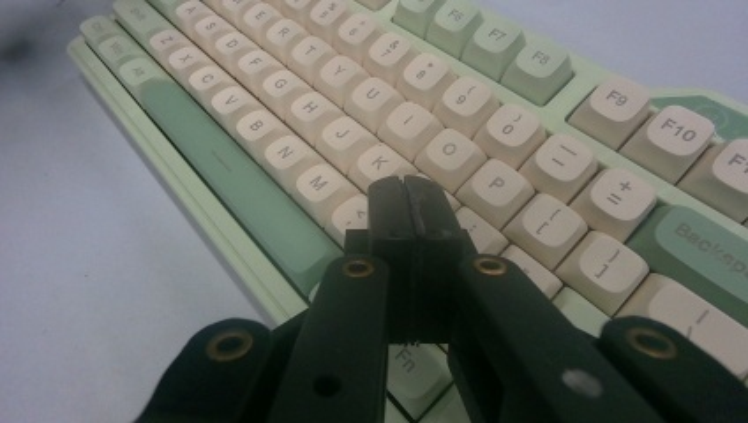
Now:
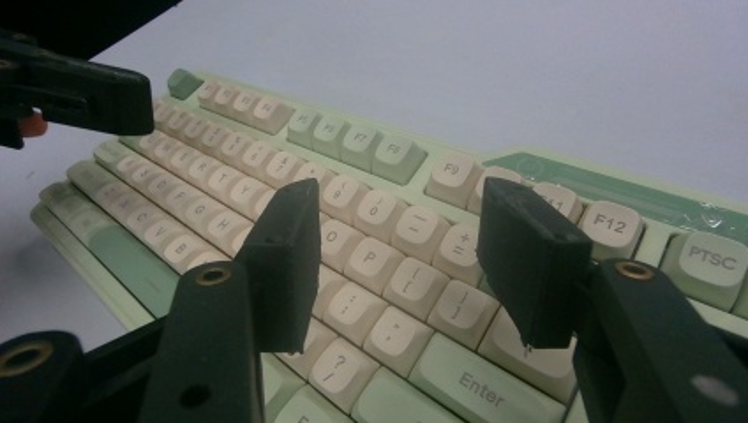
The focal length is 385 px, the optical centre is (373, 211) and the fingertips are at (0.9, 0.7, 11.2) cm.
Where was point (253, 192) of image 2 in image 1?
[349, 77]
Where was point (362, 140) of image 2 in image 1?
[499, 38]
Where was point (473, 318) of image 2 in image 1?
[625, 283]
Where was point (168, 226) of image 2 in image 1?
[240, 95]
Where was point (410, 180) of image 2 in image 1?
[549, 101]
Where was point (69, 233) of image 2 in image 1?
[115, 79]
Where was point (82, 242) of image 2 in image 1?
[130, 93]
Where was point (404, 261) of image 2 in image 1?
[539, 197]
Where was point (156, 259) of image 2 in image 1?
[221, 132]
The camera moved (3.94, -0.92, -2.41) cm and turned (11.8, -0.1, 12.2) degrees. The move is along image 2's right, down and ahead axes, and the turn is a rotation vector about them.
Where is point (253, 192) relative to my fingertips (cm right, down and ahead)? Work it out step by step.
In image 1: (349, 77)
Lens distortion: small
With the camera's turn undone = (349, 77) rotated by (-11.8, 0.1, -12.2) degrees = (332, 168)
Parallax in x = 332 - 253 = 79 px
Pixels from centre = 332 - 373 = -41 px
Depth = (focal length · move right - pixels from centre · move ahead) / parallax = (385 · 3.94 - (-41) · (-2.41)) / 79 = (1516.9 - 98.81) / 79 = 1418.09 / 79 = 18.0 cm
Right of the camera = (x - centre x) · depth / focal length = (253 - 373) · 18.0 / 385 = -5.6 cm
Down from the camera = (y - centre y) · depth / focal length = (192 - 211) · 18.0 / 385 = -0.9 cm
Offset = (right, down, depth) - fingertips = (-5.6, -0.9, 18.0) - (0.9, 0.7, 11.2) = (-6.5, -1.6, 6.8) cm
Between the fingers? no
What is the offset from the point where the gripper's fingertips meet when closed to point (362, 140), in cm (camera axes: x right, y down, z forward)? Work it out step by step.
In image 1: (499, 38)
Lens distortion: small
With the camera's turn undone = (499, 38) rotated by (-11.8, 0.1, -12.2) degrees = (462, 105)
Parallax in x = 462 - 362 = 100 px
Pixels from centre = 462 - 373 = 89 px
Depth = (focal length · move right - pixels from centre · move ahead) / parallax = (385 · 3.94 - 89 · (-2.41)) / 100 = (1516.9 - (-214.49)) / 100 = 1731.39 / 100 = 17.3 cm
Right of the camera = (x - centre x) · depth / focal length = (362 - 373) · 17.3 / 385 = -0.5 cm
Down from the camera = (y - centre y) · depth / focal length = (140 - 211) · 17.3 / 385 = -3.2 cm
Offset = (right, down, depth) - fingertips = (-0.5, -3.2, 17.3) - (0.9, 0.7, 11.2) = (-1.4, -3.9, 6.1) cm
Between the fingers? no
